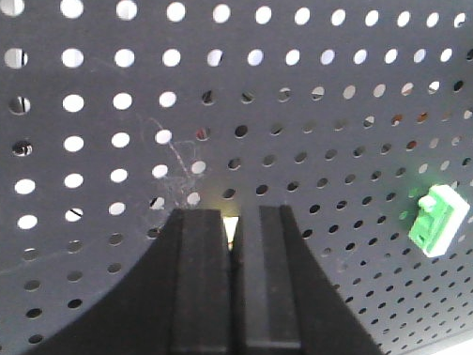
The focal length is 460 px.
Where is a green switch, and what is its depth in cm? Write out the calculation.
Pixel: (444, 209)
Opposite edges: (420, 248), (452, 188)
Size in pixels = √((452 - 420)² + (248 - 188)²) = 68 px
True size ≈ 3.9 cm
Depth = focal length × true size / size in pixels = 460 × 3.9 / 68 = 26.4 cm
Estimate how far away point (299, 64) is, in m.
0.183
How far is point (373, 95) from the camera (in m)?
0.205
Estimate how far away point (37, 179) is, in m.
0.165
